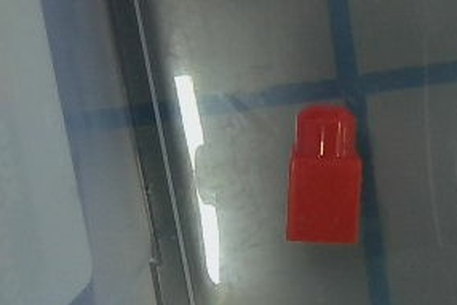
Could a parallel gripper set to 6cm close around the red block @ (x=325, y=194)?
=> Yes
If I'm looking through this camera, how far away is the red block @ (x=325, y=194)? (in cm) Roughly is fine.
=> Depth: 32cm.
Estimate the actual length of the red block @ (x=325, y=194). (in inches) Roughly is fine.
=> Roughly 2in.
